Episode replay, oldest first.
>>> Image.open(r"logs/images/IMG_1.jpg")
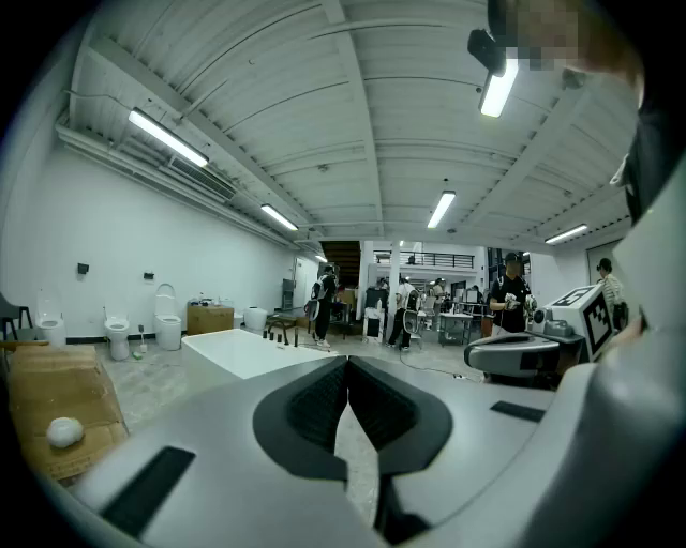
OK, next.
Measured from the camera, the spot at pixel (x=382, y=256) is 5.56 m away.
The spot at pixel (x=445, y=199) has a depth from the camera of 1.96 m.
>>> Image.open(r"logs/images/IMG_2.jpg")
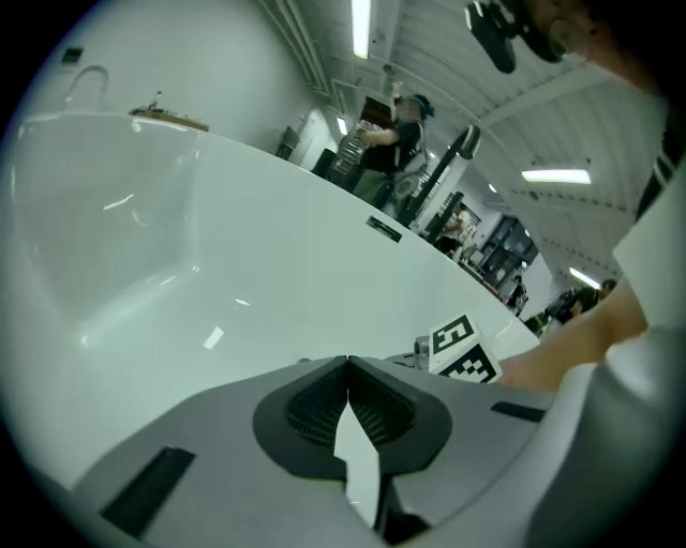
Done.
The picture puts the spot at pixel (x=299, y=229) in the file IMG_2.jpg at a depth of 0.44 m.
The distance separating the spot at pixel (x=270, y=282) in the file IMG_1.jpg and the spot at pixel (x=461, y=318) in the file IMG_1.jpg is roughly 5.25 m.
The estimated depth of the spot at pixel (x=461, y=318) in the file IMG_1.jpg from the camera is 3.21 m.
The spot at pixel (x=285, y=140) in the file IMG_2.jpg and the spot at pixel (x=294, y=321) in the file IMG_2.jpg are 4.04 m apart.
